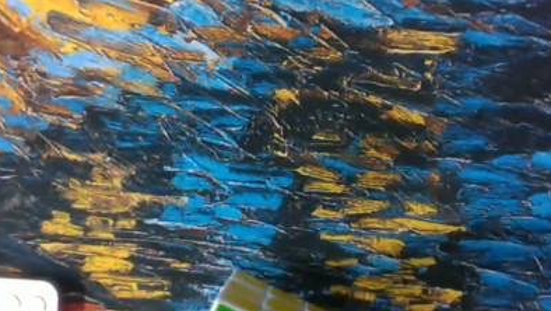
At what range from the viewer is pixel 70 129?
303 millimetres

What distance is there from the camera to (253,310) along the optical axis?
250 millimetres

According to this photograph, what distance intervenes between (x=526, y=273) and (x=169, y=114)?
18.0 centimetres

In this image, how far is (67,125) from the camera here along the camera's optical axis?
0.995 ft

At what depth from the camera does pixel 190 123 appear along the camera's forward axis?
0.979 feet

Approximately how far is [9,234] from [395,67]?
0.201 metres

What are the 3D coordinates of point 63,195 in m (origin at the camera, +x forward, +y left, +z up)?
(0.304, 0.102, -0.019)

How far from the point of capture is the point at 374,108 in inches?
11.41

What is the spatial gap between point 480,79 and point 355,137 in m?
0.061

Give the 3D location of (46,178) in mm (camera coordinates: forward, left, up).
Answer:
(305, 111, -11)

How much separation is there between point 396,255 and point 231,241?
7.7 cm

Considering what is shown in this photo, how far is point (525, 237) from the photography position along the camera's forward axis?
0.936ft

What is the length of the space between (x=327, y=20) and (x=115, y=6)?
10.0 cm

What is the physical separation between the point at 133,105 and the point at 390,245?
13.7cm

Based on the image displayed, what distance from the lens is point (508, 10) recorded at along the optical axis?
0.931 feet

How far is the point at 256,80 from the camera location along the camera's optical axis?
295mm

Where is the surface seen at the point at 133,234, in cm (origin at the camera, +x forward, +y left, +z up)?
(30.2, 6.8, -3.8)

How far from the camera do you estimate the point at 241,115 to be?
0.971ft
